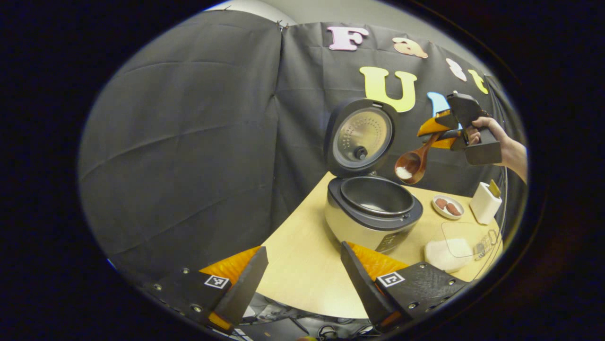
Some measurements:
Camera-to-wooden spoon at (x=413, y=164) range?
29 cm.
quick check: the spot at (x=277, y=104) or the rice cooker at (x=373, y=218) closer to cam?
The rice cooker at (x=373, y=218).
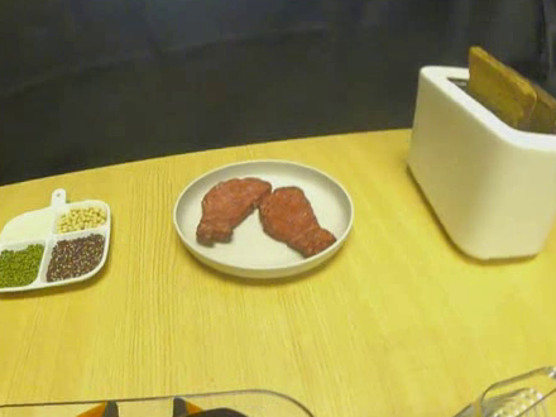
Camera-to-wooden table at (x=348, y=335) range?
35 cm.
quick check: the spot at (x=156, y=308) or the spot at (x=99, y=129) closer to cam?
The spot at (x=156, y=308).
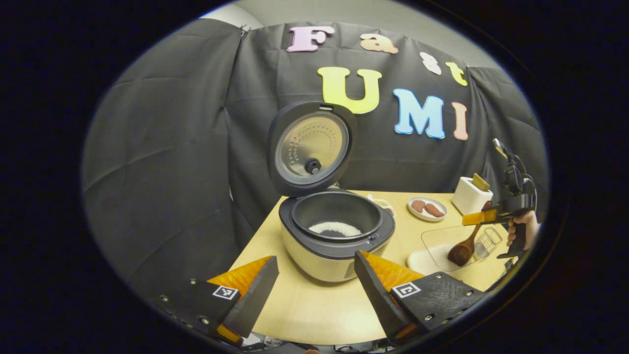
Camera-to-rice cooker at (x=334, y=241) range?
28 cm.
quick check: the spot at (x=187, y=182) or the spot at (x=240, y=106) closer to cam?
The spot at (x=187, y=182).
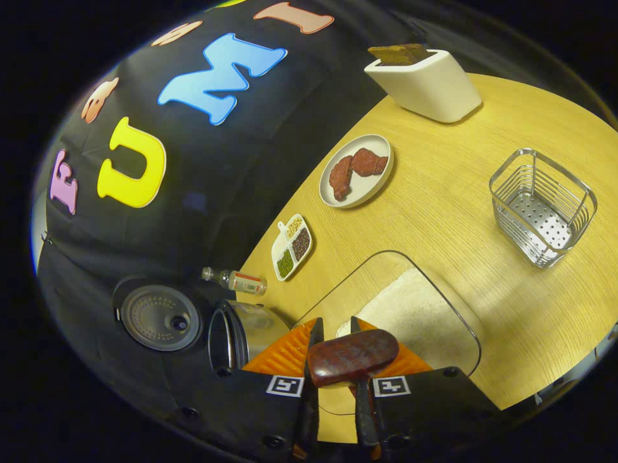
Camera-to-little bottle at (x=237, y=280) range?
56 cm.
quick check: the spot at (x=396, y=281) or the spot at (x=211, y=232) closer to cam?
The spot at (x=396, y=281).
